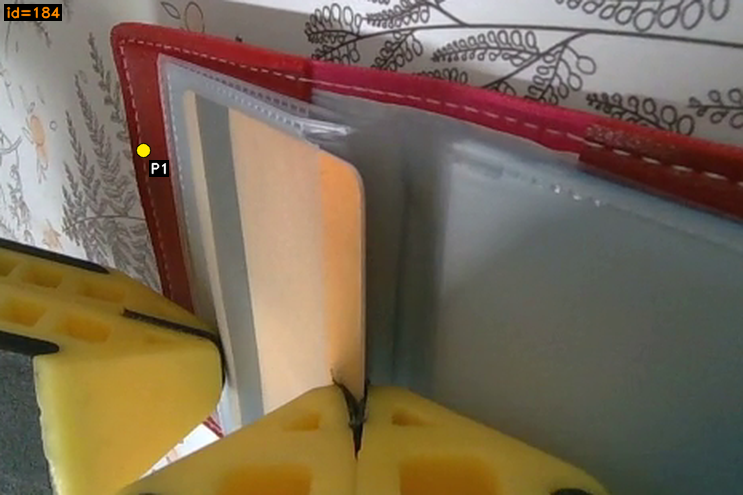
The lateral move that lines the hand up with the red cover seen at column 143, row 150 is five centimetres left.
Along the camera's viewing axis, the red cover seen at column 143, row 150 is fourteen centimetres out.
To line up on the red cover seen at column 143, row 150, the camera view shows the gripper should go up.
